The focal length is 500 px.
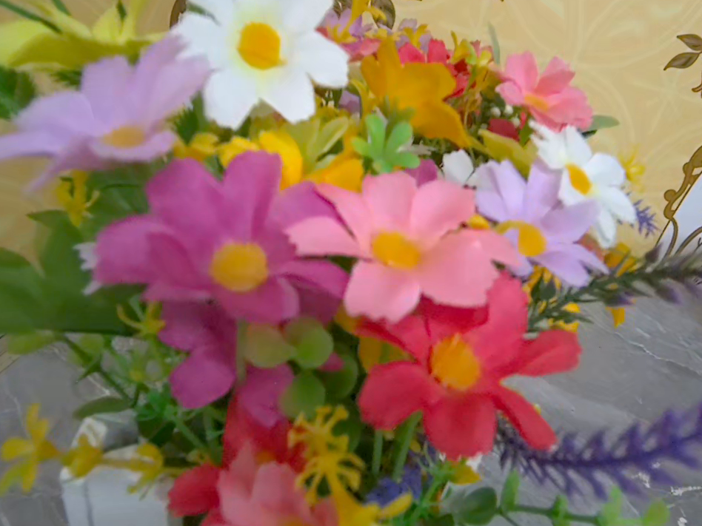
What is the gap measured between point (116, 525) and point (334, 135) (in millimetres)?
87

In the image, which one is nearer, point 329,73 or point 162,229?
point 162,229

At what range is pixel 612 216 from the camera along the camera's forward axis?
0.371ft

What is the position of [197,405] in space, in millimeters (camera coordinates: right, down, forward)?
(-26, 23, 88)

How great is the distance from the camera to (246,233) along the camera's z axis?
2.89 inches

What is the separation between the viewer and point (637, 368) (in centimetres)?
34.1

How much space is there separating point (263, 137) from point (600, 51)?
0.445m

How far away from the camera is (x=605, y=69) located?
439mm

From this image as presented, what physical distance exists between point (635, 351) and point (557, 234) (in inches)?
12.34

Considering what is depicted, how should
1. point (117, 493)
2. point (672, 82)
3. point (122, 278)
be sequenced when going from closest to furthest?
point (122, 278) → point (117, 493) → point (672, 82)

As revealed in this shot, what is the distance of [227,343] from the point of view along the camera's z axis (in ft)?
0.294

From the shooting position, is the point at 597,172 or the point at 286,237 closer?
the point at 286,237

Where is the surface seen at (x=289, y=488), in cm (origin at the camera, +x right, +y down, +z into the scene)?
(-0.8, 3.0, 7.1)

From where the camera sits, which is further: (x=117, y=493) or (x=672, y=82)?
(x=672, y=82)

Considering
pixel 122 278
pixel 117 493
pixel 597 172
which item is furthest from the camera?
pixel 597 172

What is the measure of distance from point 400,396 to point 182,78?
5.4cm

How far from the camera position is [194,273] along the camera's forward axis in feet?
0.223

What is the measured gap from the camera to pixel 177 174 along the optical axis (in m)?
0.073

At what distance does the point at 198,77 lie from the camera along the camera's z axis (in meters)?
0.077

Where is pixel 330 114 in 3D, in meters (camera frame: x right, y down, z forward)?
(-0.004, -0.029, 0.108)

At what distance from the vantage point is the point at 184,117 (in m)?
0.097

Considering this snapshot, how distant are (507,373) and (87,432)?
81mm

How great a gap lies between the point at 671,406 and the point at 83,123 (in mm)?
365
